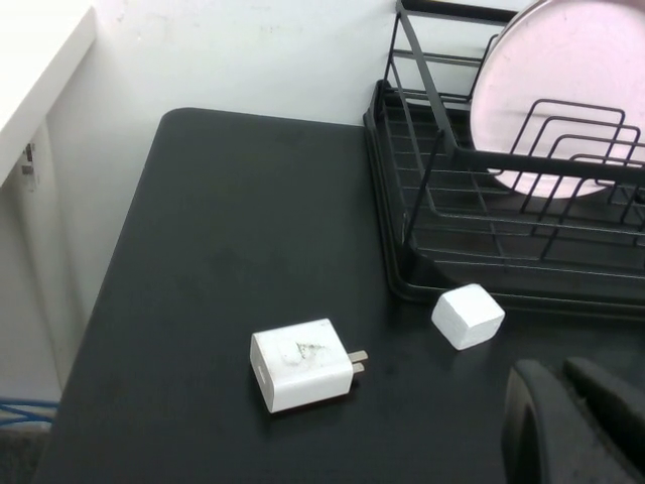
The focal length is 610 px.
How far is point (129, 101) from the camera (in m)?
0.705
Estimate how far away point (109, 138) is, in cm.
73.4
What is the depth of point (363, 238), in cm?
52.4
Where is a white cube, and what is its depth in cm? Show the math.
Position in the image: (467, 315)
Endpoints: (446, 292), (488, 339)
Size in the image = sqrt((488 - 446)^2 + (339 - 292)^2) = 63 px
True size ≈ 4.5 cm
Distance from the camera = focal length * true size / size in the image = 610 * 4.5 / 63 = 43.6 cm
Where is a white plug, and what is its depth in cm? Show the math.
Position in the image: (300, 362)
Endpoints: (255, 375), (345, 352)
Size in the image = sqrt((345 - 255)^2 + (375 - 352)^2) = 93 px
True size ≈ 5.8 cm
Distance from the camera = focal length * true size / size in the image = 610 * 5.8 / 93 = 38.0 cm
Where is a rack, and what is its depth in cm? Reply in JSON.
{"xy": [456, 227], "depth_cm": 53.2}
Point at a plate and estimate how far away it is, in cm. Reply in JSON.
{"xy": [571, 50], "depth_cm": 53.7}
